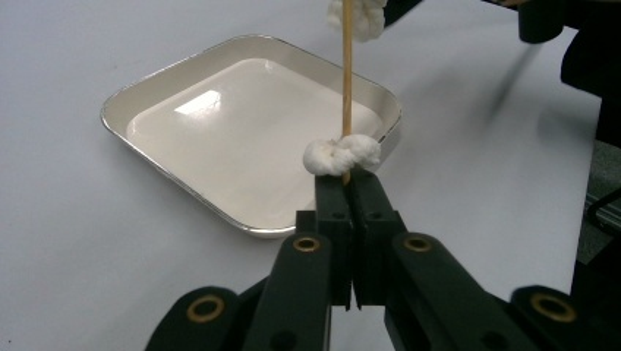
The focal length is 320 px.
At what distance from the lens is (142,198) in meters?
0.170

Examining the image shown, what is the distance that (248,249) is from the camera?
157 mm

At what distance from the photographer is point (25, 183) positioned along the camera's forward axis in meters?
0.168

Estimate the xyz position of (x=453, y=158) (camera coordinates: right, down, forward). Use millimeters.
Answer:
(97, -12, 217)

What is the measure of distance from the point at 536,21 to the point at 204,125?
0.783 ft

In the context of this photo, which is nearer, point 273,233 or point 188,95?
point 273,233

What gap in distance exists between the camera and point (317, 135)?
215mm

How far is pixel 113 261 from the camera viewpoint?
146 mm

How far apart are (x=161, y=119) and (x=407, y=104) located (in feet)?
0.600

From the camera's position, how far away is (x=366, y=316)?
0.142 m

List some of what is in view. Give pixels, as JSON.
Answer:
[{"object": "skewer", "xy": [347, 81]}]

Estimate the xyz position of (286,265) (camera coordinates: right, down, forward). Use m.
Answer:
(-0.005, 0.018, 0.064)

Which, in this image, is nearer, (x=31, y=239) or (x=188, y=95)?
(x=31, y=239)

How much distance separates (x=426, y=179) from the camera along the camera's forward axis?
202mm

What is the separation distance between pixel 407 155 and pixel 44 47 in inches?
11.62

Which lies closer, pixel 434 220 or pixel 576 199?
pixel 434 220

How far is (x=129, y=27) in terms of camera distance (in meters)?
0.287

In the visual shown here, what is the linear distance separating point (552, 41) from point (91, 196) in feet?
1.547
